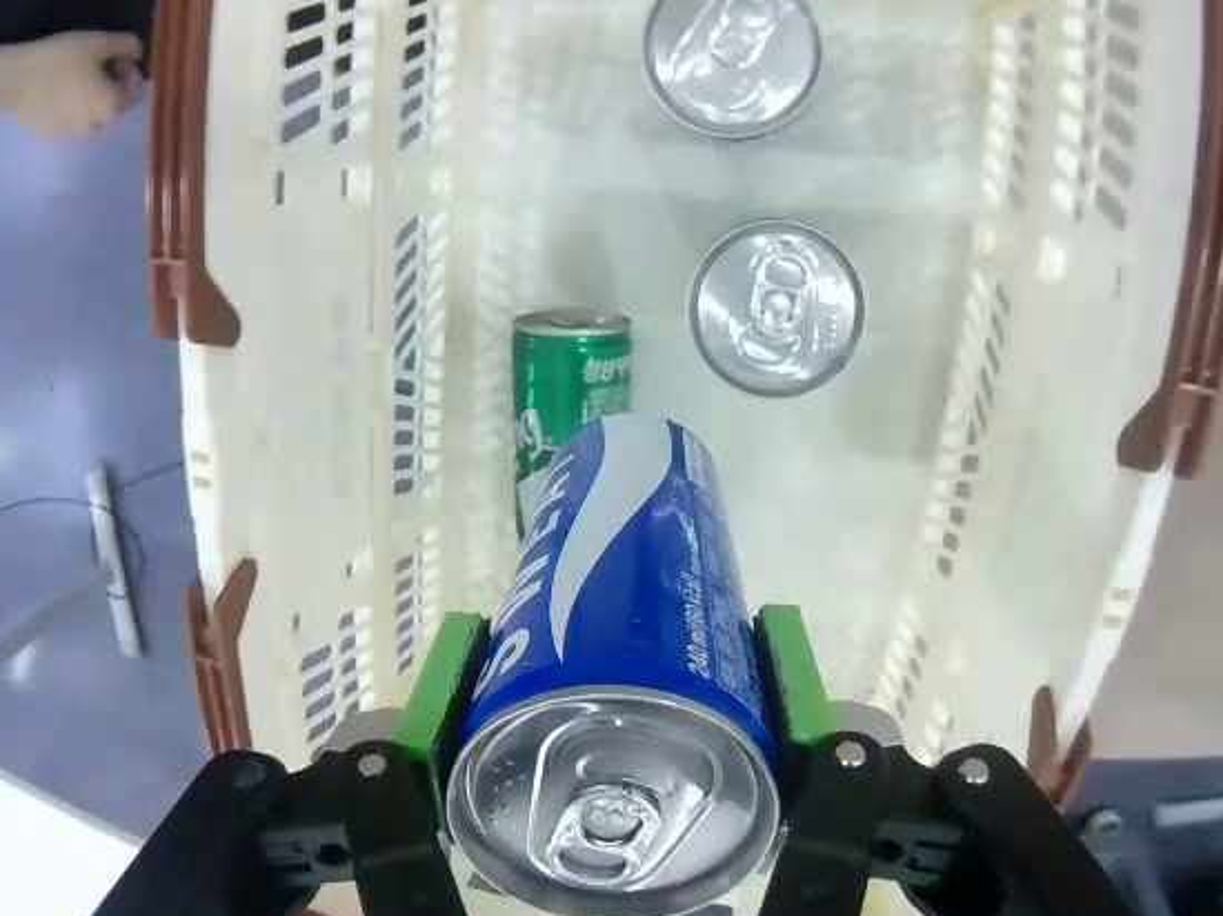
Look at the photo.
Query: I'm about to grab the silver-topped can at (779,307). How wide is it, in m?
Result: 0.050 m
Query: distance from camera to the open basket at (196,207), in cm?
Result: 18.0 cm
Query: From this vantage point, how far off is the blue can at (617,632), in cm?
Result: 11.1 cm
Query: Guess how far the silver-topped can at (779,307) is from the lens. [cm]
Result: 22.0 cm
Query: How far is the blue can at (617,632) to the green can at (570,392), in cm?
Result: 21.8 cm
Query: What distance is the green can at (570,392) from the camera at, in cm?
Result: 32.5 cm
